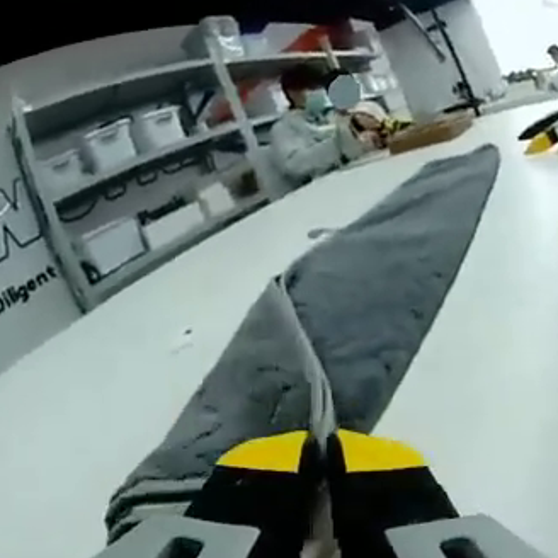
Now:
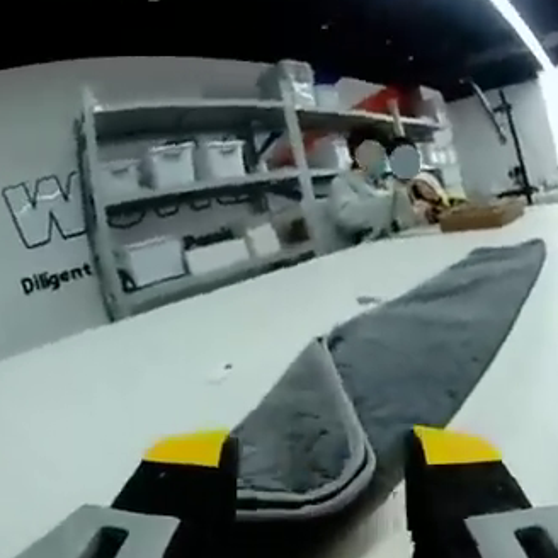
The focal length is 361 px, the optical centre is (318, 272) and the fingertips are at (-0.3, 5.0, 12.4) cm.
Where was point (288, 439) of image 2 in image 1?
[251, 400]
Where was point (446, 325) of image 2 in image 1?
[403, 243]
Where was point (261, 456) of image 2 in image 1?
[227, 424]
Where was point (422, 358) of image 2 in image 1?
[382, 281]
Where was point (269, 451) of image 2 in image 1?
[235, 417]
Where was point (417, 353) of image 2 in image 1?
[376, 277]
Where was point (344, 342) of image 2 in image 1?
[300, 281]
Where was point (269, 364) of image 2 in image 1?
[228, 319]
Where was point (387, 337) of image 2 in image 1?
[341, 267]
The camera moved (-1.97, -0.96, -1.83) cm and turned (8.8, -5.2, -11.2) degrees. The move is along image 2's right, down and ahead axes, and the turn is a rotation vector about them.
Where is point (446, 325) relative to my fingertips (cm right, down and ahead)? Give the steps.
In image 1: (403, 243)
Lens distortion: small
With the camera's turn undone = (403, 243) rotated by (-8.8, 5.2, 11.2) degrees = (437, 319)
Shift in x = 437 − 446 = -9 px, too small to triangulate
Depth by eye ≈ 34.5 cm
Right of the camera ≈ 12.9 cm
Down from the camera ≈ 5.4 cm
From the fingertips = (right, down, depth) − fingertips = (12.9, 5.4, 34.5) − (-0.3, 5.0, 12.4) = (13.2, 0.4, 22.1) cm
Is that point where the fingertips would close? no
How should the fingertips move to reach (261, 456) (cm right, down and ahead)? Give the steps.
In image 1: (227, 424)
Lens distortion: too large to triangulate
Depth by eye ≈ 18.0 cm
Right of the camera ≈ -3.2 cm
Down from the camera ≈ 10.2 cm
From the fingertips = (right, down, depth) − fingertips = (-3.2, 10.2, 18.0) − (-0.3, 5.0, 12.4) = (-2.9, 5.2, 5.6) cm
Is that point where the fingertips would close? no
